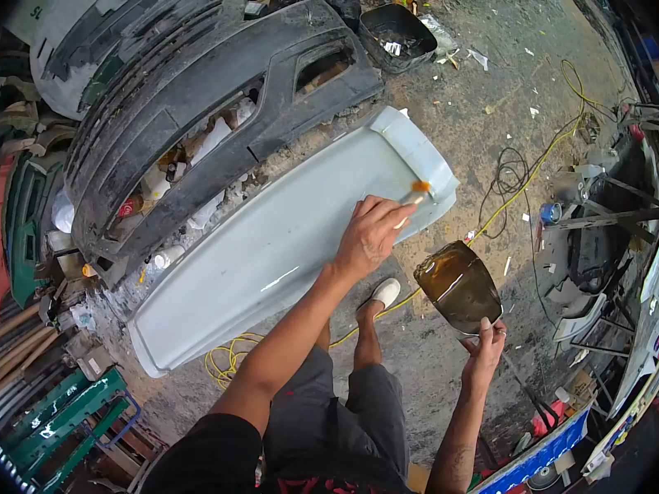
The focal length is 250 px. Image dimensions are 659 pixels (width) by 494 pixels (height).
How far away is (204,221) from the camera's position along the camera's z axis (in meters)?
1.132

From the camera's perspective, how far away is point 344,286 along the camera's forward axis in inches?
15.04

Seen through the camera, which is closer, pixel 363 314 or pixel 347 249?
pixel 347 249

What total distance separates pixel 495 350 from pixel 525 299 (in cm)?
127.3

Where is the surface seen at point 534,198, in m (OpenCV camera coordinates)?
(1.164, -0.272, 1.069)

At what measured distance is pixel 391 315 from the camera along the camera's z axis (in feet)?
4.080

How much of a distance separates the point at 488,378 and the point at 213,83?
3.227 feet

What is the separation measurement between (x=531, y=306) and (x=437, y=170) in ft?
4.700

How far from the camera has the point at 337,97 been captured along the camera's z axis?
0.742 m

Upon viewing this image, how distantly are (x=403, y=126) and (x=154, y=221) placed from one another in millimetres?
855

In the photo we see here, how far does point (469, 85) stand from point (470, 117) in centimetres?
19.3

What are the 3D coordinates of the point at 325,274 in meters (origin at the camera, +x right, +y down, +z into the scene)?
(-0.006, 0.044, 0.401)

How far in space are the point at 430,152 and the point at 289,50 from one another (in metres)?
0.583

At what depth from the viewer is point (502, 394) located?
4.419 feet

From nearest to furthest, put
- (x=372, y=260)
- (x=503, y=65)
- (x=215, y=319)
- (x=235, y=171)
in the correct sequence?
1. (x=372, y=260)
2. (x=215, y=319)
3. (x=235, y=171)
4. (x=503, y=65)

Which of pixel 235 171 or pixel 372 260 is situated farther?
pixel 235 171

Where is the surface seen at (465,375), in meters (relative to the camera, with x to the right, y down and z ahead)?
(0.243, 0.228, 0.360)

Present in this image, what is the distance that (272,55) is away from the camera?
0.610 m

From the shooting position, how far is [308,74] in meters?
1.037

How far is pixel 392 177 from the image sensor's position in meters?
0.453

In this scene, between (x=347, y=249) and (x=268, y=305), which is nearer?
(x=347, y=249)

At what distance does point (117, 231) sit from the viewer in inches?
39.24

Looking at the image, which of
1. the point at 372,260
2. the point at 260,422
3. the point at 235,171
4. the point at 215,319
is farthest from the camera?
the point at 235,171
